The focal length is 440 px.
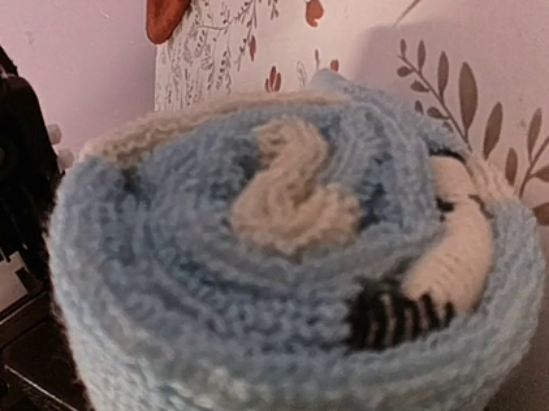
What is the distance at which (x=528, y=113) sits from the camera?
0.197 ft

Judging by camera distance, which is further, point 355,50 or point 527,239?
point 355,50

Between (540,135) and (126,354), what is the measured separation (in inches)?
2.50

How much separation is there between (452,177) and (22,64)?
1.975ft

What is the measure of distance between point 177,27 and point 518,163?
350mm

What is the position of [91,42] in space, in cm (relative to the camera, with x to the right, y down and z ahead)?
(-25.0, -21.7, 53.9)

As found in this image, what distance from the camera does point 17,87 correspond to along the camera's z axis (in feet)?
0.33

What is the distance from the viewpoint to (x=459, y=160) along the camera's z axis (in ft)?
0.22

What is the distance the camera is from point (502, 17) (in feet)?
0.20

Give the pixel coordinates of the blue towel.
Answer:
(292, 284)

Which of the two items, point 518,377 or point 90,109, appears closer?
point 518,377

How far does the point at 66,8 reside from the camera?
20.34 inches

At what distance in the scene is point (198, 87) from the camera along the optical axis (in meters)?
0.28

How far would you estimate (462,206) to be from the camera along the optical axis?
0.06m

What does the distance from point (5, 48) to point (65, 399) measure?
56.1 cm

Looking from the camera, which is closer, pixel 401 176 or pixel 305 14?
pixel 401 176

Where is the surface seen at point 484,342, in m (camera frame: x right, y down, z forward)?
(0.026, 0.018, 0.049)

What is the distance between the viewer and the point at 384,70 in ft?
0.31
